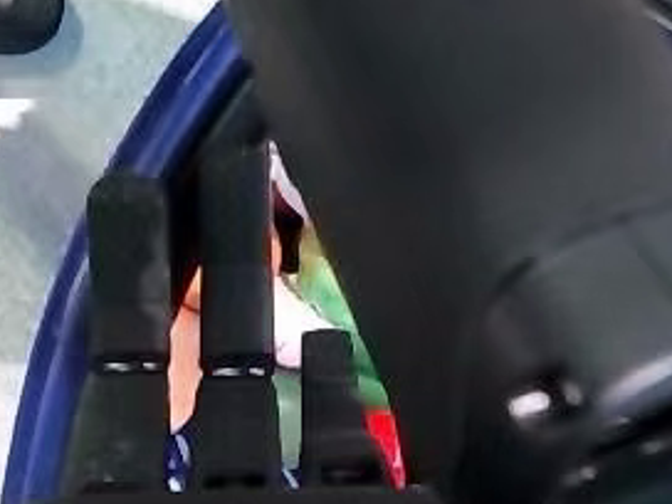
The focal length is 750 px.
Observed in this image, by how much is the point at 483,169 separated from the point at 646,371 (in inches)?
0.75

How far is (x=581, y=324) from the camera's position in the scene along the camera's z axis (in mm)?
52

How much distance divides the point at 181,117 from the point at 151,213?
0.03 m

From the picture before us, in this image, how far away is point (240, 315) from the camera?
12.7 cm

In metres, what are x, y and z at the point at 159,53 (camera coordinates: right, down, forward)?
(-0.114, -0.128, 0.486)

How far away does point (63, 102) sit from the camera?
0.47 meters

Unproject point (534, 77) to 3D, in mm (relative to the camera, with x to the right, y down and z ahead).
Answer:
(16, -14, 61)

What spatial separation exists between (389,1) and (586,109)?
0.02 metres

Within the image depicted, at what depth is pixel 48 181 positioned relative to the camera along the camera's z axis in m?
0.48

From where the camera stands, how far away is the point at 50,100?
47.1 cm

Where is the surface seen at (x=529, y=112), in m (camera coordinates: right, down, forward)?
(0.015, -0.011, 0.060)

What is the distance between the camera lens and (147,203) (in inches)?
5.23

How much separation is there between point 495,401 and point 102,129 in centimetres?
46.8

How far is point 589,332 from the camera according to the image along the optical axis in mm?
51

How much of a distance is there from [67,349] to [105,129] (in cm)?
34.6

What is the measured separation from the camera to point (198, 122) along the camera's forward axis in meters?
0.16

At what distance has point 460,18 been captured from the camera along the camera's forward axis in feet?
0.21
